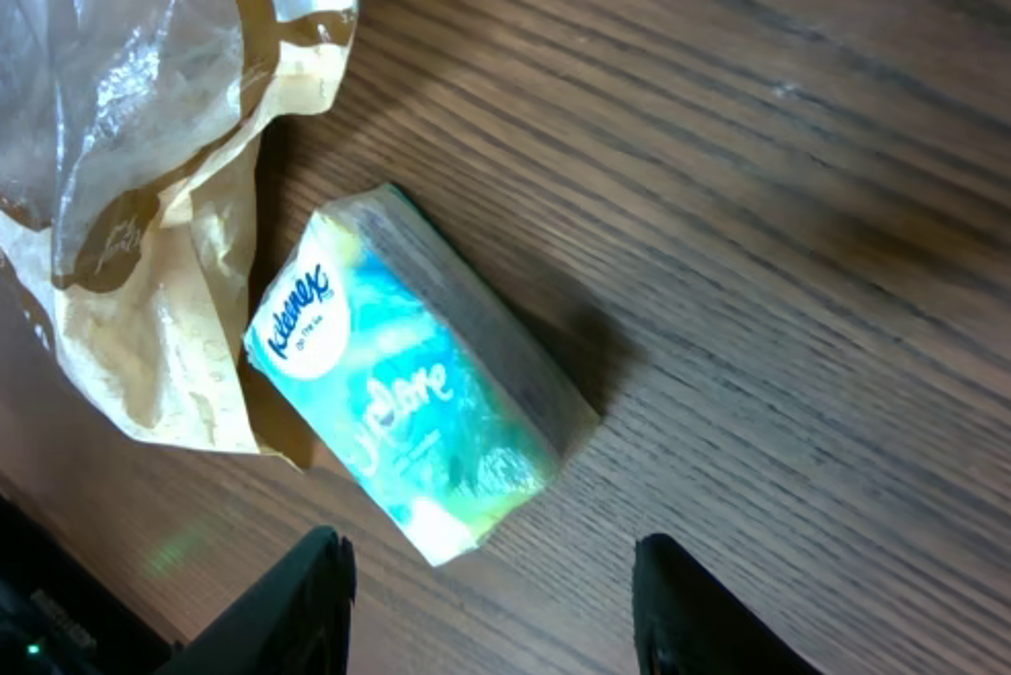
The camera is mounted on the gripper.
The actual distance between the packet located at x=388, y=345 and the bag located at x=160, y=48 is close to 6.6 centimetres.
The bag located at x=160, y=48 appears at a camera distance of 10.3 centimetres.
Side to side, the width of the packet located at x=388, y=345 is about 7.2 centimetres.
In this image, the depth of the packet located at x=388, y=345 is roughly 13.9 centimetres.
